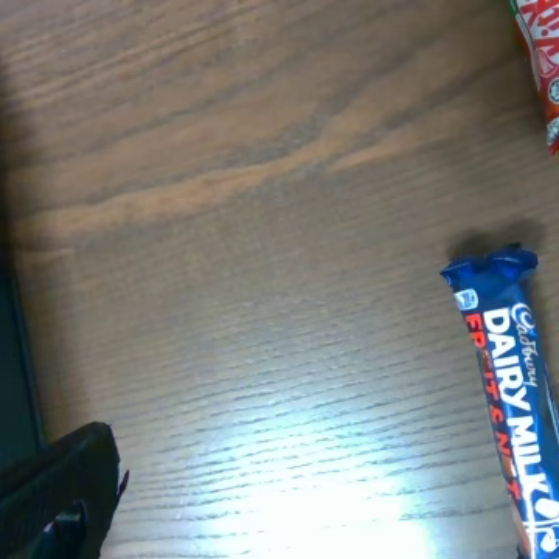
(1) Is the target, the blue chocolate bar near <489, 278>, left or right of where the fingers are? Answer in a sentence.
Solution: To bring the tool in line with the blue chocolate bar near <489, 278>, nudge it right.
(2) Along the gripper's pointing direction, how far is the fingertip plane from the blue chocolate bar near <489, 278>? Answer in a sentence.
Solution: Counting only the direction the gripper points, the blue chocolate bar near <489, 278> is ahead of the jaw tips by 10.8 cm.
